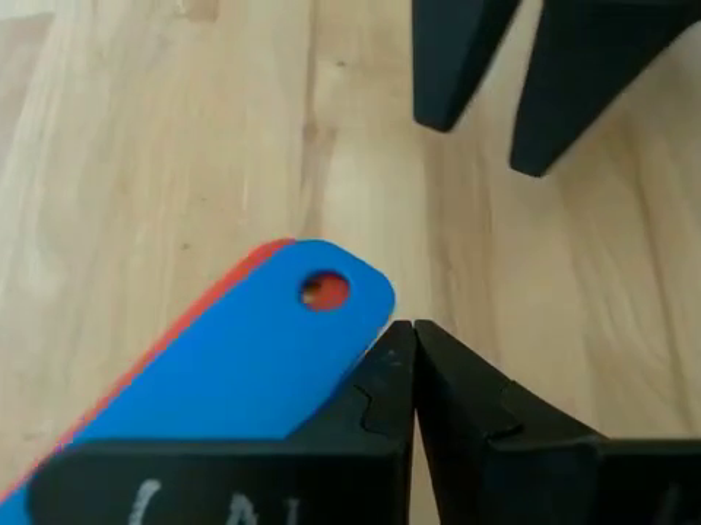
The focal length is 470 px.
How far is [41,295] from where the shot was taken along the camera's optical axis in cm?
18.5

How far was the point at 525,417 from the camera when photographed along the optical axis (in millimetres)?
61

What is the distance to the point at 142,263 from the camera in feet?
0.597

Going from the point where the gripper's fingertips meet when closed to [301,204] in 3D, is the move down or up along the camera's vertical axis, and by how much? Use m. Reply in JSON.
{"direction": "up", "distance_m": 0.042}

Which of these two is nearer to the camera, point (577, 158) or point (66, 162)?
point (577, 158)

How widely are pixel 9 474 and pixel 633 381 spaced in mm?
201

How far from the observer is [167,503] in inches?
1.42

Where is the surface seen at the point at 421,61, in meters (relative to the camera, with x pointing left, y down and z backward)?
(-0.016, -0.046, -0.108)

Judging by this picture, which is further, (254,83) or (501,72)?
(254,83)

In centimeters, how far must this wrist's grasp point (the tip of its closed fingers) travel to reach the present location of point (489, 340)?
4.7

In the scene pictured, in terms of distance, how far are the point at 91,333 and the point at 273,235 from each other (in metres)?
0.075

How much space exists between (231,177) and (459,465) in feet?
0.497

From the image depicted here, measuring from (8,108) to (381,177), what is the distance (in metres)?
0.188

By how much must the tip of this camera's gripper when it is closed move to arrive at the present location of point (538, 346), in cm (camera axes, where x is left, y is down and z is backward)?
(-4.3, 0.6, -3.4)

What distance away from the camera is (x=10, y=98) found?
0.233 metres

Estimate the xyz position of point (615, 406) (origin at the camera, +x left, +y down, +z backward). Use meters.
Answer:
(-0.076, 0.041, -0.132)

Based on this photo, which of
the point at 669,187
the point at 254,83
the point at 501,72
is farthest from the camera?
the point at 254,83

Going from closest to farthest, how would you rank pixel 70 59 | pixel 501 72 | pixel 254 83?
pixel 501 72
pixel 254 83
pixel 70 59

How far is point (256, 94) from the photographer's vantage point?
8.07 inches

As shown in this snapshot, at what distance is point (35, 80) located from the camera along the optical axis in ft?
0.772

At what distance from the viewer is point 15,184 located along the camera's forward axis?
21.1cm

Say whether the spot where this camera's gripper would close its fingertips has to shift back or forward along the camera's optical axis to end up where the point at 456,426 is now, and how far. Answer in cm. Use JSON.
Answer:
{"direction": "back", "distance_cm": 4.0}

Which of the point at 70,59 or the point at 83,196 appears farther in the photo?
the point at 70,59

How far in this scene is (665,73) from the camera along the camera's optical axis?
0.559 ft

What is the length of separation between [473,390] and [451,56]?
7.3 cm

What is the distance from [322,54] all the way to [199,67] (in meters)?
0.057

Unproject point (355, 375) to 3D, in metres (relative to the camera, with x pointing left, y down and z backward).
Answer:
(-0.001, 0.018, -0.076)
